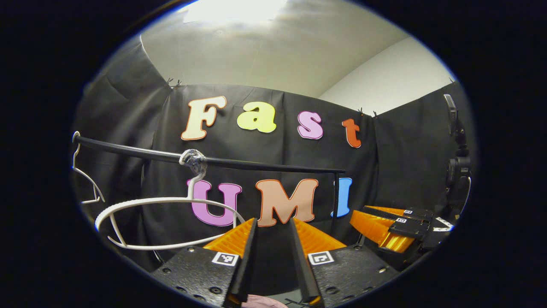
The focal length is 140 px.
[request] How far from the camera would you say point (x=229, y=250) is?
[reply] about 2.7 inches
